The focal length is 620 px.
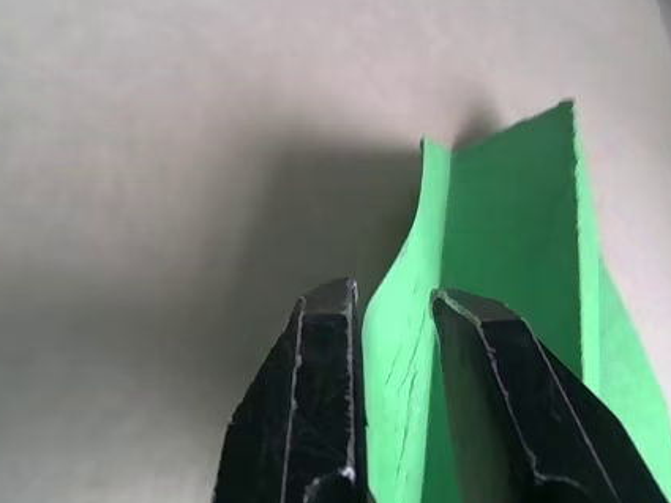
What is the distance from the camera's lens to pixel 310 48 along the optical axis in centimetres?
15.3

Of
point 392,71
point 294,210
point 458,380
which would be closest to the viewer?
point 458,380

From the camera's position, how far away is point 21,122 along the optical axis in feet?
0.346

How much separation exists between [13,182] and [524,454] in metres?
0.087

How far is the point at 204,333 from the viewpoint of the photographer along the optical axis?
0.358 feet

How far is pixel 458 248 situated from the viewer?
0.147 meters

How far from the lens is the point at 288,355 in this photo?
7.3 cm

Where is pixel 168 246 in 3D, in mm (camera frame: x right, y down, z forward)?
(-30, -1, 111)

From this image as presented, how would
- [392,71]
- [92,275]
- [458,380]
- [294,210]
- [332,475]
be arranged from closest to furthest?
[332,475] < [458,380] < [92,275] < [294,210] < [392,71]

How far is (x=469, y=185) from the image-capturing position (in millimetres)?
155

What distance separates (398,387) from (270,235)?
0.040m

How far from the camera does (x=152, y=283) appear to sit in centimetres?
10.7

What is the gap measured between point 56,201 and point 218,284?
0.031 meters

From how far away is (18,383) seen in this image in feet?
0.298

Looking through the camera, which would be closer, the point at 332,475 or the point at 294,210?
the point at 332,475

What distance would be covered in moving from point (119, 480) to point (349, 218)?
0.073 meters

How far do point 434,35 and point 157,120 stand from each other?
10.5cm

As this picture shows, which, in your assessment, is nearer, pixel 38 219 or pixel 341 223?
pixel 38 219

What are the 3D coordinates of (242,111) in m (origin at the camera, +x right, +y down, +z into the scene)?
(-0.020, -0.030, 0.133)

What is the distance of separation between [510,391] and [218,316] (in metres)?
0.060

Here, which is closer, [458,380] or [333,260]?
[458,380]

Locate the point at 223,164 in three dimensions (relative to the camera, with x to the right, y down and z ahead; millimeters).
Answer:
(-22, -18, 125)

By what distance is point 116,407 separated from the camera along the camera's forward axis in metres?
0.097
